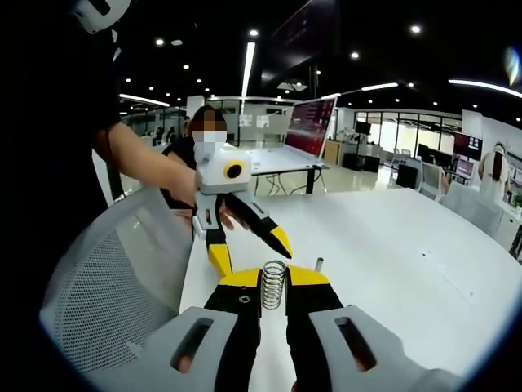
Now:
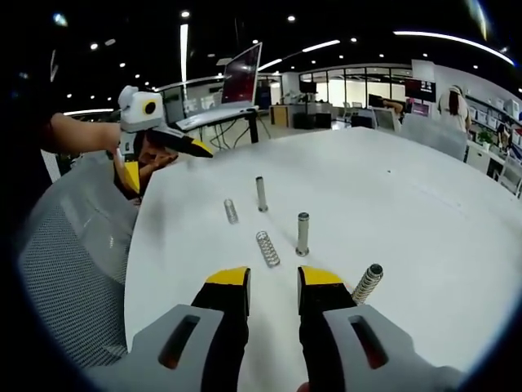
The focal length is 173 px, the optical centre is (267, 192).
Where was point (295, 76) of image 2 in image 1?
[351, 113]
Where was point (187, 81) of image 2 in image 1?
[246, 97]
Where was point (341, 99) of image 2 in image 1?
[391, 144]
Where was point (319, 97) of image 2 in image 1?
[371, 139]
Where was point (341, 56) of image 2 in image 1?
[397, 100]
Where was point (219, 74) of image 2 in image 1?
[278, 97]
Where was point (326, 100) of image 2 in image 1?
[377, 142]
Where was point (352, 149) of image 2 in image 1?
[398, 220]
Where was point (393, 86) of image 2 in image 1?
[442, 137]
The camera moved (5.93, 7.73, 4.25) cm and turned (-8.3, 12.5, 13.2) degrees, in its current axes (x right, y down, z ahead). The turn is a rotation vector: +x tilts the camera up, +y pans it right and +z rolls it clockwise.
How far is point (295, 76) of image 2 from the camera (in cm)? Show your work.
Match in image 1: (351, 113)
Lens distortion: too large to triangulate
Estimated depth ≈ 514.9 cm
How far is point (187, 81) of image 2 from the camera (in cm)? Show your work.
Match in image 1: (246, 97)
Lens distortion: too large to triangulate
Estimated depth ≈ 438.6 cm
